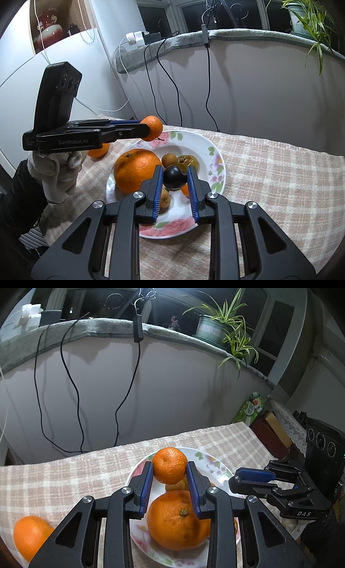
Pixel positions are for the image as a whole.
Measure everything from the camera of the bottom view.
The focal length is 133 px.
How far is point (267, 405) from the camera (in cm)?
96.5
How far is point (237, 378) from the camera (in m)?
0.53
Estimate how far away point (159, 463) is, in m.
0.12
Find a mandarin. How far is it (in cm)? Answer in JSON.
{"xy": [170, 465], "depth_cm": 11.6}
